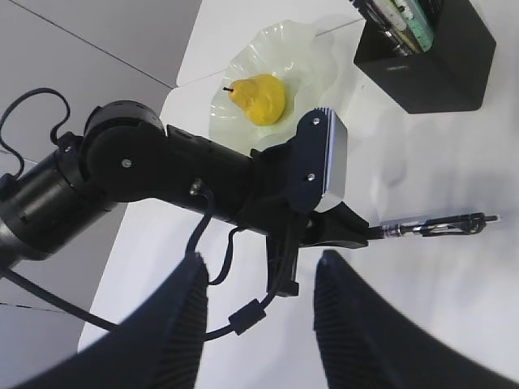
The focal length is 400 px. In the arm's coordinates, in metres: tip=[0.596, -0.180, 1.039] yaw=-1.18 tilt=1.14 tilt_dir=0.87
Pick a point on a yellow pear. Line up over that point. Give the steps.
Yellow pear: pixel (257, 98)
Going straight down, the gripper lands at: (512, 339)
Offset right in the image ≈ -0.211 m
Offset up in the image ≈ 0.328 m
Image right, in the arm's axes = (cos(yaw), sin(yaw)) = (cos(-1.18), sin(-1.18)) = (0.381, -0.925)
Image up, in the arm's axes = (-sin(yaw), cos(yaw)) = (0.925, 0.381)
Move = offset right × image right + offset up × image up = -0.211 × (0.381, -0.925) + 0.328 × (0.925, 0.381) = (0.223, 0.320) m
New position = tip + move = (0.596, -0.180) + (0.223, 0.320) = (0.819, 0.140) m
Length of the move = √(0.223² + 0.320²) = 0.390 m
Lined up to begin with (within 0.02 m)? 0.390 ≥ 0.02, so no
